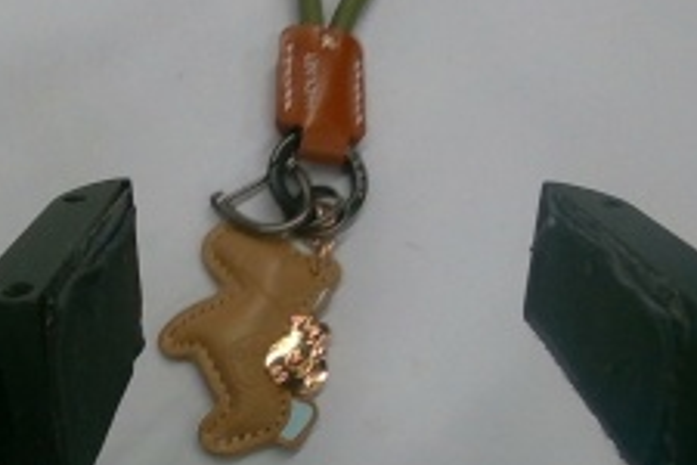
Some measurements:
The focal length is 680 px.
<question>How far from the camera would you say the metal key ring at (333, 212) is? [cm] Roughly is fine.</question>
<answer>Approximately 18 centimeters</answer>
